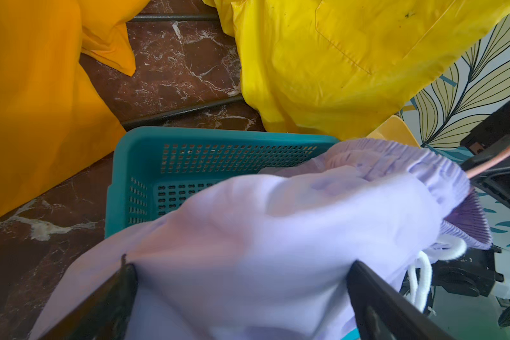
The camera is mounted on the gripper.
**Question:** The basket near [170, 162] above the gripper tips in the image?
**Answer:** yes

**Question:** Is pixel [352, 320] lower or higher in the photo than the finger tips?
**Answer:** lower

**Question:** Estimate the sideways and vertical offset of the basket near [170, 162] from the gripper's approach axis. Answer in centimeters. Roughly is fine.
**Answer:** left 10, down 6

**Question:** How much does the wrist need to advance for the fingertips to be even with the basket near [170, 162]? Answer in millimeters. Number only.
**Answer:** 199

